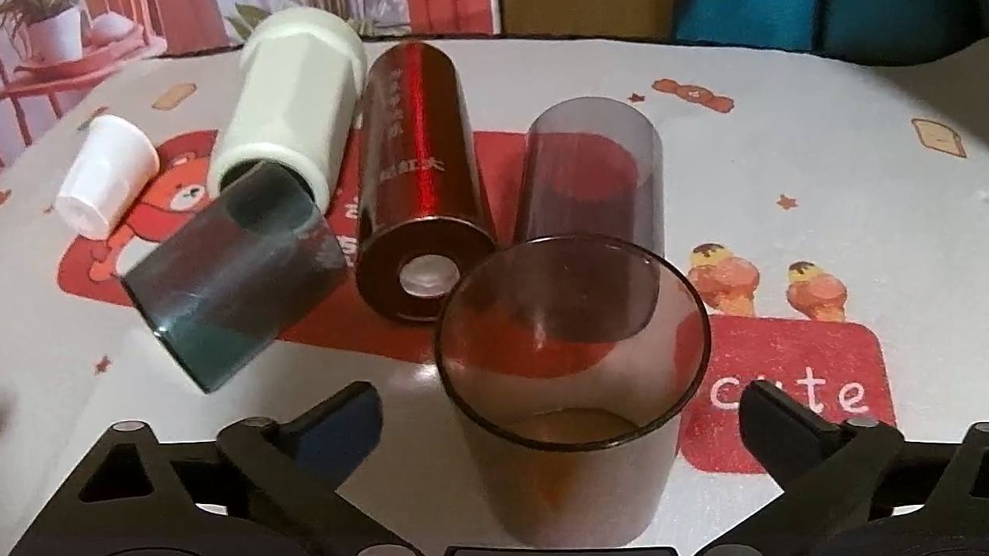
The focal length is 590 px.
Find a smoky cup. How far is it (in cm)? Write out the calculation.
Location: (593, 179)
Endpoints: (524, 165), (662, 179)
Span in the image = sqrt((662 - 524)**2 + (179 - 165)**2) = 139 px
True span ~ 6.0 cm
Depth = focal length * true span / span in the image = 590 * 6.0 / 139 = 25.5 cm
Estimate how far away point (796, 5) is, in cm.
43.0
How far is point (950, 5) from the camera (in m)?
0.38
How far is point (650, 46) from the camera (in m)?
0.46
